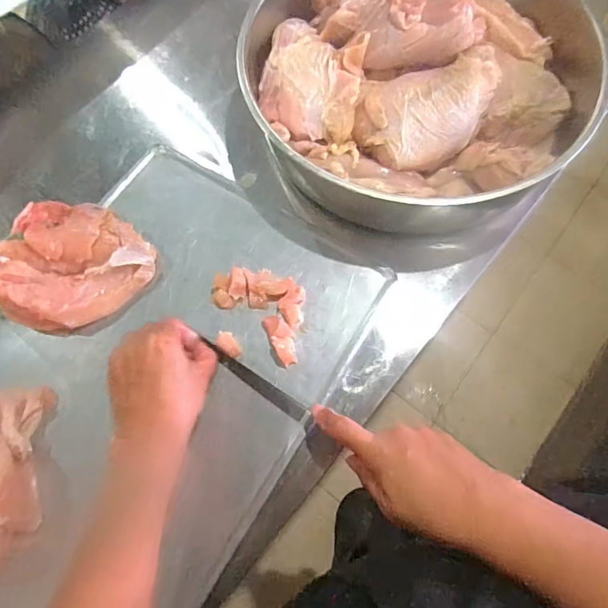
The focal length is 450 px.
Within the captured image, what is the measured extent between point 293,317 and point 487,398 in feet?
2.972

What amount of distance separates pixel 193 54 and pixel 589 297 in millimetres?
1204

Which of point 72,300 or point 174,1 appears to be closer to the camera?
point 72,300

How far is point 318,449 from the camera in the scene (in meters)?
0.420

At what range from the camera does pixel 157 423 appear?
0.367 meters

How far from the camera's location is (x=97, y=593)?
1.017ft

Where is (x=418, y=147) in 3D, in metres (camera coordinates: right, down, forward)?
(0.116, -0.158, 0.441)

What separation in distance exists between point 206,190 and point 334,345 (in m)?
0.232

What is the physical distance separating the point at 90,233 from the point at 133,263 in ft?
0.172

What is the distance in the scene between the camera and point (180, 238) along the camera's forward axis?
50.4cm

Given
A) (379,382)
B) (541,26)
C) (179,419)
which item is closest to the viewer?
(179,419)

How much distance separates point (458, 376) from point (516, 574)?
0.967 meters

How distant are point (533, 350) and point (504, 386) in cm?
12.6

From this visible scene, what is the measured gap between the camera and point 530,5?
498 millimetres

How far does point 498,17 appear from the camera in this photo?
0.468 metres

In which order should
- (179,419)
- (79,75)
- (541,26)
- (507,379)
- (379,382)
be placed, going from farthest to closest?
(507,379)
(79,75)
(541,26)
(379,382)
(179,419)

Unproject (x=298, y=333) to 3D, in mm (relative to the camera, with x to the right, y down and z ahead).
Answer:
(-4, 28, 457)

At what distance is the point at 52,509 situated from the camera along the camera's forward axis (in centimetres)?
42.6

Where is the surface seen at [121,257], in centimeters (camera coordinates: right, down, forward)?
(-18.5, -4.8, 47.3)

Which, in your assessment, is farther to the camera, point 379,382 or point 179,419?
point 379,382

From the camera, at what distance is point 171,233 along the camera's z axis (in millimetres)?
507

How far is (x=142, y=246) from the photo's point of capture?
48.0 cm
